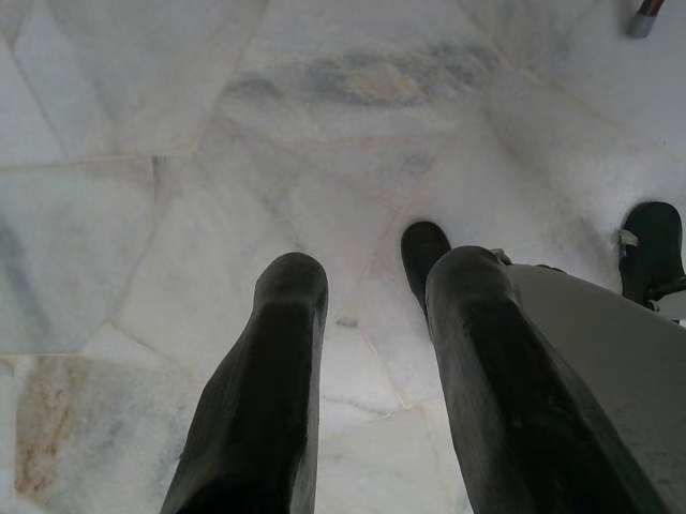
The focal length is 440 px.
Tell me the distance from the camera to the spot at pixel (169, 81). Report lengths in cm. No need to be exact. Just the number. 62
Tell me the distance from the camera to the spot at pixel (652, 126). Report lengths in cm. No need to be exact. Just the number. 55
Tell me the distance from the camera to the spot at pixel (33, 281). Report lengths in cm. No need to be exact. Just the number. 67
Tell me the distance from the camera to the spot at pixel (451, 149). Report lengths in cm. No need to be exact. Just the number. 58
